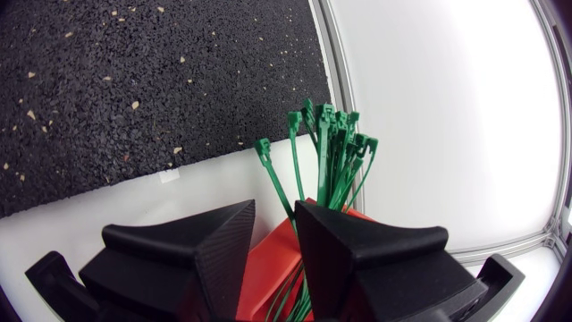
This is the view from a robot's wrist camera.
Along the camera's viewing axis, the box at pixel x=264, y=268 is 10 cm out.
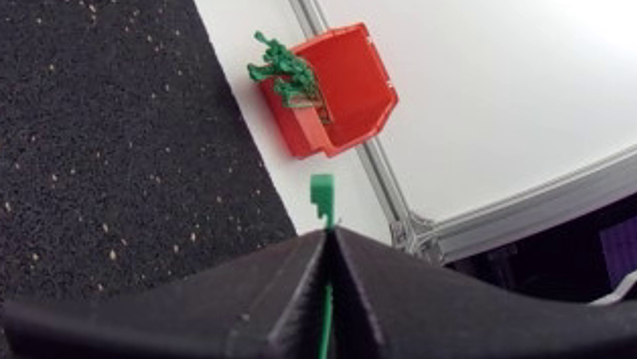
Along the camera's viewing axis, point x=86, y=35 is 33 cm out.
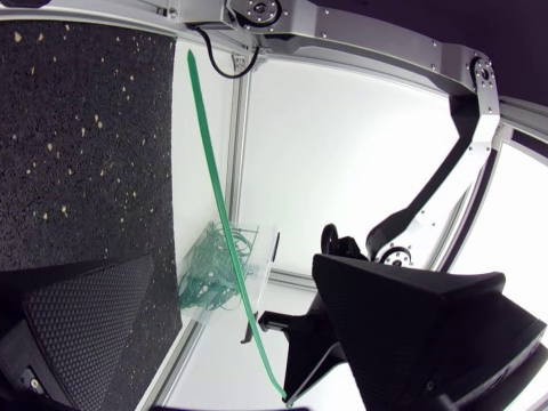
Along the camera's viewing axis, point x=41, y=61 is 10 cm out.
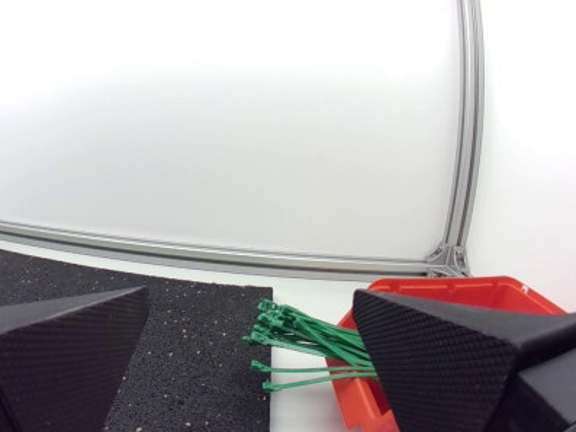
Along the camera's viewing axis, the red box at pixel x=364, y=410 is 21 cm out.
